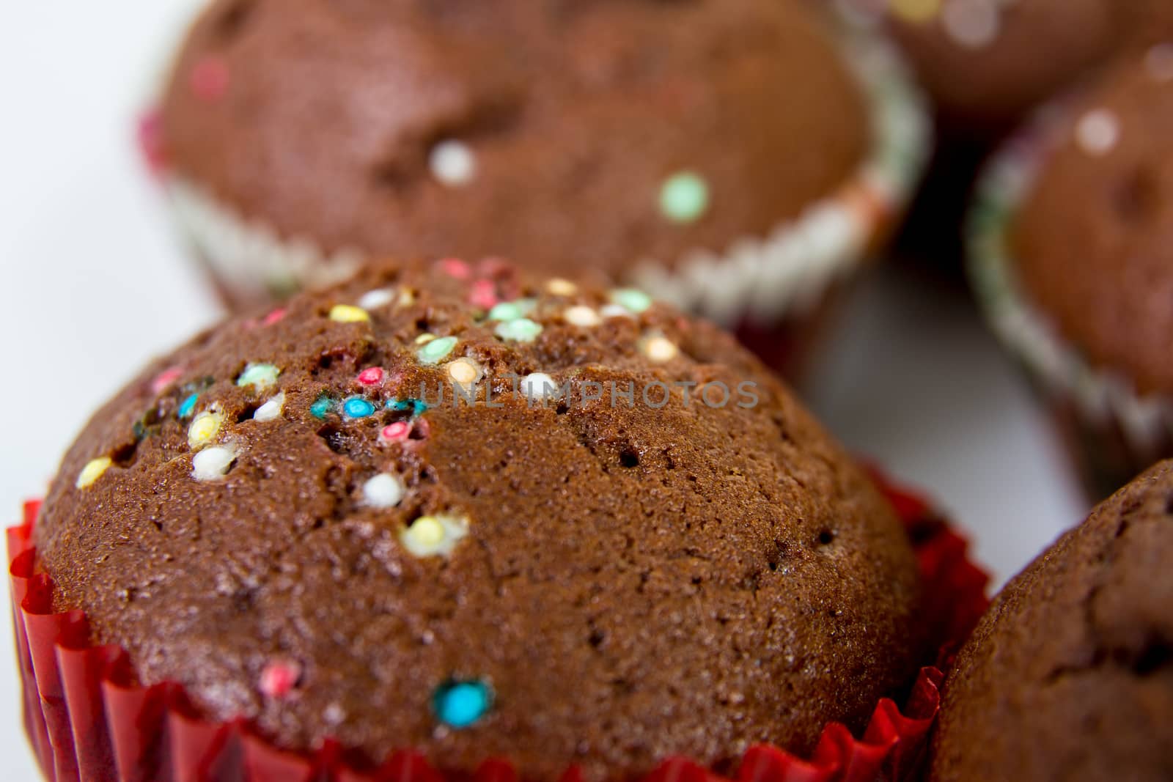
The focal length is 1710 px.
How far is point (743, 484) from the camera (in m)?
0.111
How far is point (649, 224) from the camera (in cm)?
15.0
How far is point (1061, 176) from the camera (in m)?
0.156
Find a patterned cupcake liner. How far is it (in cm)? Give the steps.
Pixel: (692, 279)
Edge pixels: (199, 256), (909, 197)
Apparent size = √((909 − 199)² + (256 − 197)²) = 712 px
Actual size ≈ 6.5 cm
Distance from the camera = focal length × actual size ÷ apparent size = 1710 × 6.5 ÷ 712 = 15.6 cm
